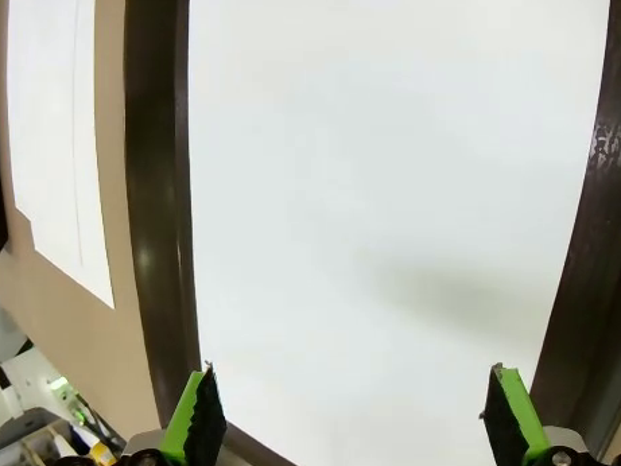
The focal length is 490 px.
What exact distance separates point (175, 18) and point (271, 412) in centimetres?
25.0

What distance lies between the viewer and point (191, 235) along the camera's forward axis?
29.9 cm

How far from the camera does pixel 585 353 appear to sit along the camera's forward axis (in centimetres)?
16.1

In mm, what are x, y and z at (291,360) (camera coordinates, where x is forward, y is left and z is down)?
(270, 11, 72)

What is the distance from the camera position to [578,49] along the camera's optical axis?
13.9cm

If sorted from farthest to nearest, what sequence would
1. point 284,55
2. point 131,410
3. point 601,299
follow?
point 131,410
point 284,55
point 601,299

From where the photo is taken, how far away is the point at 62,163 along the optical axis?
0.423 m

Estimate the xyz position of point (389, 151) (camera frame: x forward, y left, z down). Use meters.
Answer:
(0.197, -0.033, -0.034)

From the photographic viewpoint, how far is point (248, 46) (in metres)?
0.232

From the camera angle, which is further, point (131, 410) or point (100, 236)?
point (131, 410)

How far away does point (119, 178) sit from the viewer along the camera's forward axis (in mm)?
354

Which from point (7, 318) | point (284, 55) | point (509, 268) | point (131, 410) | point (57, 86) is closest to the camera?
point (509, 268)

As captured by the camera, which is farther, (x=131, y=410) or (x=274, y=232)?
(x=131, y=410)

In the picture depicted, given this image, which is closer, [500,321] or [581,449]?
[581,449]

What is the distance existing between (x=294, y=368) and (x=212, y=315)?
0.231 feet

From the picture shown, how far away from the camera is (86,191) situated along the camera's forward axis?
0.398m

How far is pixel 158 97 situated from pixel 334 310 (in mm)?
162

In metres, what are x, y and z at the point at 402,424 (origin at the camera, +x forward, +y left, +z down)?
(0.230, -0.045, 0.097)

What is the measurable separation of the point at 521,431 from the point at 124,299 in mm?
370

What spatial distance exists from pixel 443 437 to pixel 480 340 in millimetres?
60

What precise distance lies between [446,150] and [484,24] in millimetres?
51

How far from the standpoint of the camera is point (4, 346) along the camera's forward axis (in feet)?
12.626

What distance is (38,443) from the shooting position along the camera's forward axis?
10.077 feet
